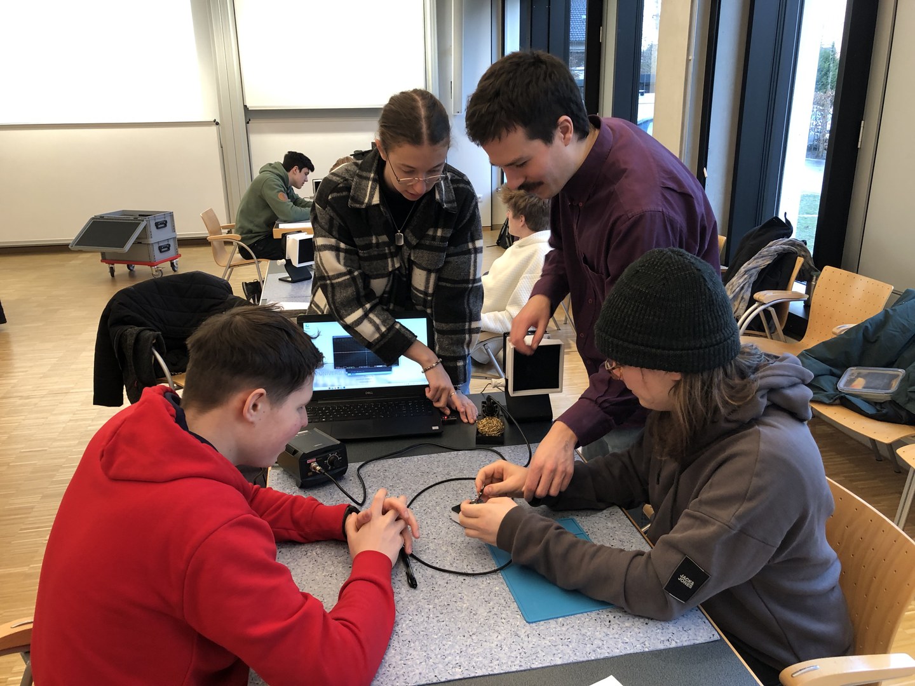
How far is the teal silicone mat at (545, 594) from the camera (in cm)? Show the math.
Opposite edges: (560, 518), (596, 610)
Actual size: about 15.1 cm
Size in the image = sqrt((596 - 560)^2 + (610 - 518)^2) = 99 px
Focal length: about 660 px
Depth = focal length * actual size / size in the image = 660 * 15.1 / 99 = 100.7 cm
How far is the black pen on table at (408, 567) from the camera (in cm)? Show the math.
Opposite edges: (401, 547), (415, 588)
Actual size: about 7.0 cm
Size in the image = sqrt((415 - 401)^2 + (588 - 547)^2) = 43 px
Depth = focal length * actual size / size in the image = 660 * 7.0 / 43 = 107.4 cm
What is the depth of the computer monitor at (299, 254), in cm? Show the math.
Opposite edges: (298, 232), (299, 281)
Actual size: about 25.7 cm
Size in the image = sqrt((299 - 298)^2 + (281 - 232)^2) = 49 px
Depth = focal length * actual size / size in the image = 660 * 25.7 / 49 = 346.2 cm
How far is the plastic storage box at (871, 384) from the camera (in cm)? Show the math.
Opposite edges: (837, 382), (898, 386)
Actual size: about 22.6 cm
Size in the image = sqrt((898 - 837)^2 + (386 - 382)^2) = 61 px
Depth = focal length * actual size / size in the image = 660 * 22.6 / 61 = 244.5 cm
